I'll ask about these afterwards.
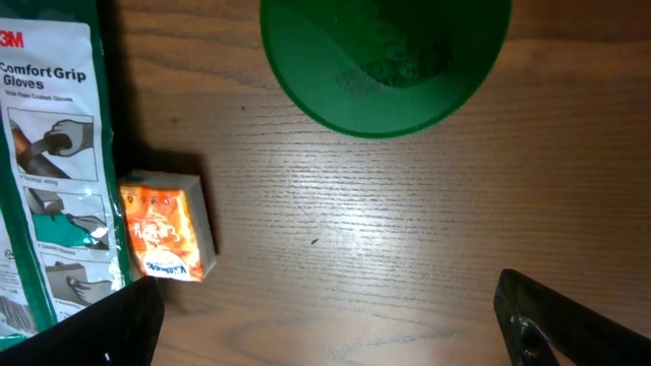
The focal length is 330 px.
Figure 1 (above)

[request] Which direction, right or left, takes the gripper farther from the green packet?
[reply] Right.
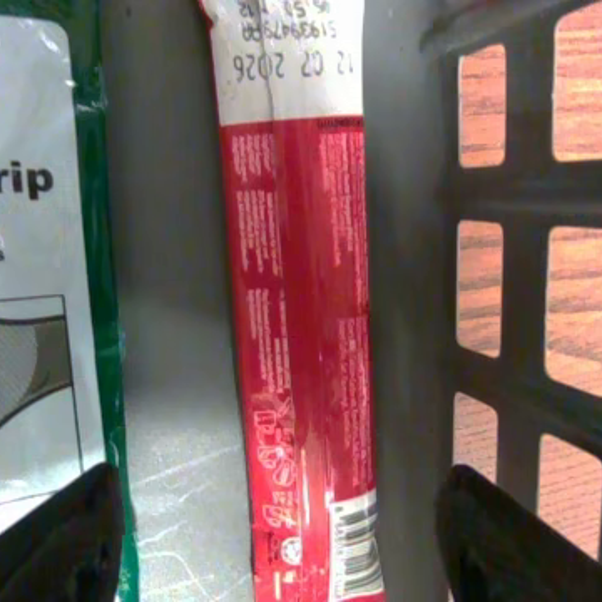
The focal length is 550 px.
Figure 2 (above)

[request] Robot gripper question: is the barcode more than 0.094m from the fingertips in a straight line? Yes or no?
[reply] No.
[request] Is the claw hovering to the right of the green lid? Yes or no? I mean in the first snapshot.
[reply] No.
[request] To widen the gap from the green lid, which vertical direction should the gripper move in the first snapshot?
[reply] Down.
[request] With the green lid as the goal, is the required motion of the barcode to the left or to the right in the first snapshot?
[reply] Right.
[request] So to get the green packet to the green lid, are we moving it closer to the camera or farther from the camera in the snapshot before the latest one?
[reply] Closer.
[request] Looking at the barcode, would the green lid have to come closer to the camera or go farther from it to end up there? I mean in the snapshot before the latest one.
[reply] Farther.
